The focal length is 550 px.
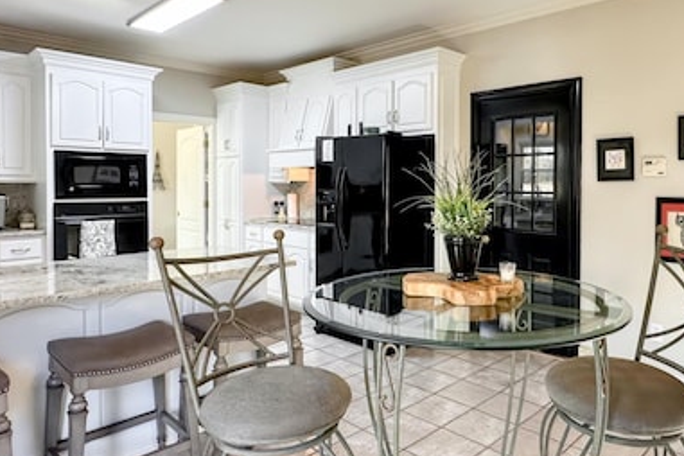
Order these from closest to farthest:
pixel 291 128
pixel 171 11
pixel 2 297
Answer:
pixel 2 297 → pixel 171 11 → pixel 291 128

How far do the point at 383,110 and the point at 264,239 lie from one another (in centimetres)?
199

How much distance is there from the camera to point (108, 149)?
5160mm

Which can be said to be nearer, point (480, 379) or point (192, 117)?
point (480, 379)

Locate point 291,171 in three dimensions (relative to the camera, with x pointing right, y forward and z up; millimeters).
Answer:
(-541, 6362, 623)

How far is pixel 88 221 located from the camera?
16.6ft

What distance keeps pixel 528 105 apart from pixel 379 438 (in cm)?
332

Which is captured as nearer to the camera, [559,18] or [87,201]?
[559,18]

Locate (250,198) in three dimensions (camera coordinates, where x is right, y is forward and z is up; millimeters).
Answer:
(-996, 6339, 317)

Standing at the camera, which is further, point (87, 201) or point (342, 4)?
point (87, 201)

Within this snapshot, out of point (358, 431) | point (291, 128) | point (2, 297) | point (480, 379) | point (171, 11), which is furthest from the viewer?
point (291, 128)

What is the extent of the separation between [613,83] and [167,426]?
11.3 feet

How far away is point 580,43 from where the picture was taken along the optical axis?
3854mm

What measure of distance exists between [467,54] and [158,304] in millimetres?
3254

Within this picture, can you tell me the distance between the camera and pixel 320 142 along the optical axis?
5321 millimetres

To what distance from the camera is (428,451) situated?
2666 mm

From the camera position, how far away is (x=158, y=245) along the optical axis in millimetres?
1611

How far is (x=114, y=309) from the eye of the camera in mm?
2487

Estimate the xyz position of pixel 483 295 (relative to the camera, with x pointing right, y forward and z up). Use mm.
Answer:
(477, 1801, -226)

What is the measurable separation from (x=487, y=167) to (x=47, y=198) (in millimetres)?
3640

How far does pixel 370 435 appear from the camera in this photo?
2878 mm

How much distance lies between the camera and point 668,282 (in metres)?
3.43

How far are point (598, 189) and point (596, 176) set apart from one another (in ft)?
0.29
